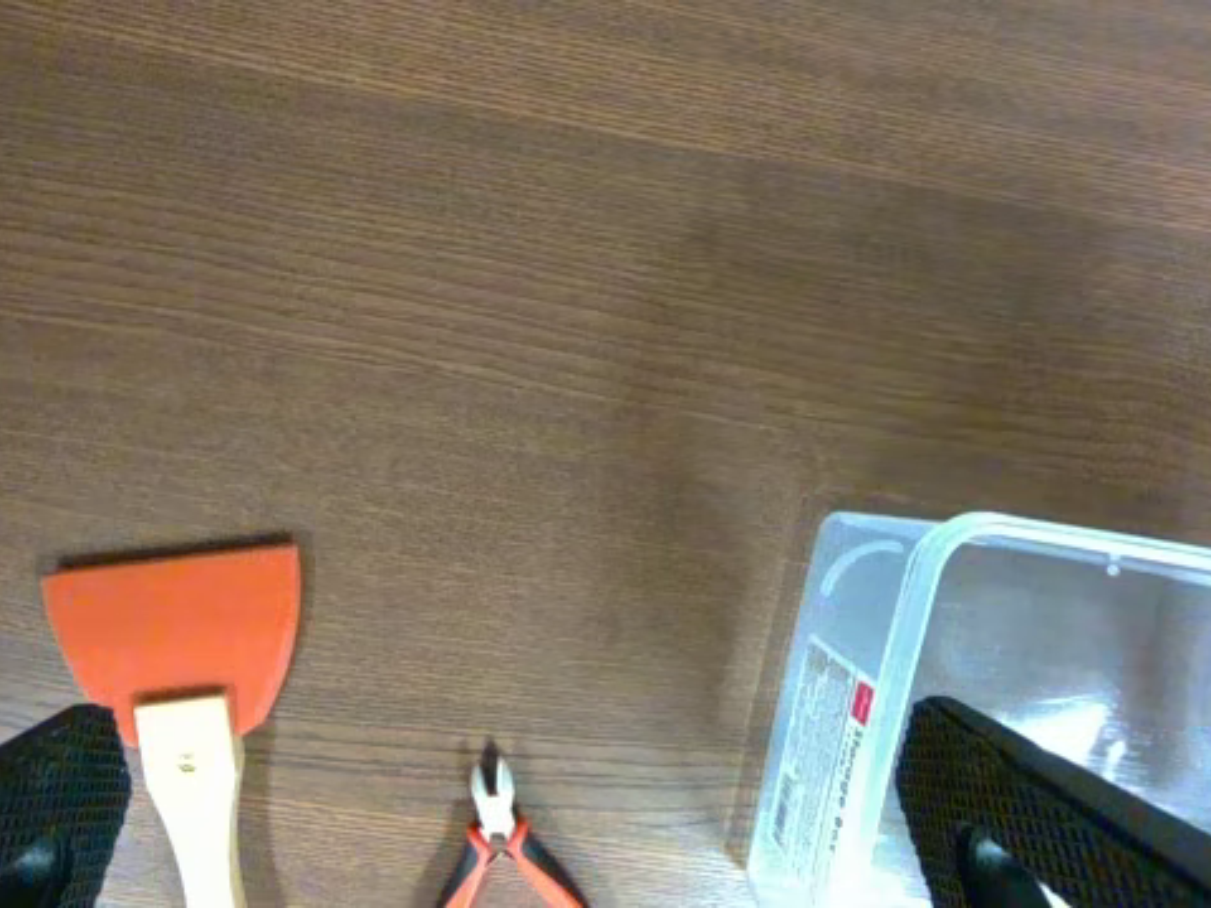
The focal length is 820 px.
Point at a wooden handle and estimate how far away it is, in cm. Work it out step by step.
Pixel: (182, 727)
Edges: (160, 811), (237, 798)
Span in pixels = √((237 − 160)² + (811 − 798)²) = 78 px
Real span ≈ 2.9 cm
Distance from the camera = focal length × real span ÷ span in pixels = 820 × 2.9 ÷ 78 = 30.5 cm
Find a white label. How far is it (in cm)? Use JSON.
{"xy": [833, 694], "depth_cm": 28.1}
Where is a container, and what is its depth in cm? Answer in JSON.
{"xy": [1131, 644], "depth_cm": 34.4}
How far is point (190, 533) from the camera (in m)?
0.321
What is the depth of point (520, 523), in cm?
32.7
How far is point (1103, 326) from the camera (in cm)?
33.6
